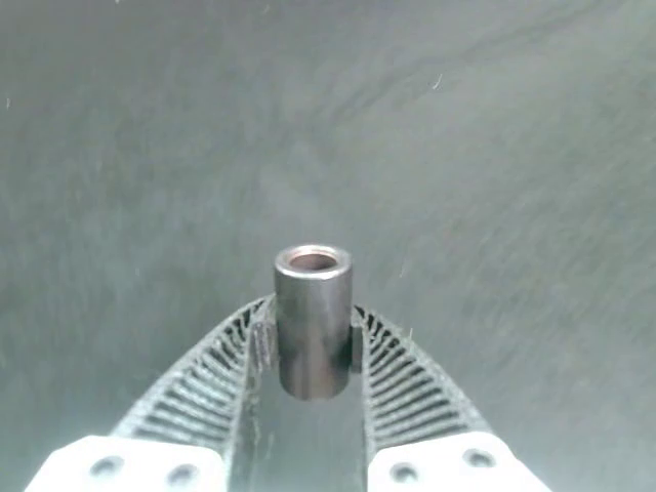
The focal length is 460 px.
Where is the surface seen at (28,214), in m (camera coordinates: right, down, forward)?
(-0.130, -0.011, 0.206)

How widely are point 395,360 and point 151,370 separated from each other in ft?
0.352

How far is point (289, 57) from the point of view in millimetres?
237

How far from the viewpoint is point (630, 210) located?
19.1 centimetres

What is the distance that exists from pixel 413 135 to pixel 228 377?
0.497 feet

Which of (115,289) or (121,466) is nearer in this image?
(121,466)

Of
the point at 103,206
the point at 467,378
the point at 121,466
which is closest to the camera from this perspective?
the point at 121,466

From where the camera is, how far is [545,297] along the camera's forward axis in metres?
0.178

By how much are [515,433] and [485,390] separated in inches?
0.63

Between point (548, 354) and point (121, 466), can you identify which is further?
point (548, 354)

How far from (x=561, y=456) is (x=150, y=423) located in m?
0.136

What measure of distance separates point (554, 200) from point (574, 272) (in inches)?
1.26

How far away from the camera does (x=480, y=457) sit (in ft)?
0.253

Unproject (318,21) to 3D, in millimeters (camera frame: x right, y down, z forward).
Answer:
(-3, -115, 247)

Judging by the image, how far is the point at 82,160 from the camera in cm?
21.7

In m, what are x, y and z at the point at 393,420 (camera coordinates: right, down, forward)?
(0.013, 0.034, 0.088)

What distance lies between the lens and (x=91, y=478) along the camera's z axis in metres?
0.070

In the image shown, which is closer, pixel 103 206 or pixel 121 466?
pixel 121 466

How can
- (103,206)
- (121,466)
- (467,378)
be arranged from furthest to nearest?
(103,206), (467,378), (121,466)

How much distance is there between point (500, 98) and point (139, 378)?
196 millimetres

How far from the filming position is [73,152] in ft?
0.718

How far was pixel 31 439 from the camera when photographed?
165 millimetres

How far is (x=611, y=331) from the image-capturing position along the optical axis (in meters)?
0.171
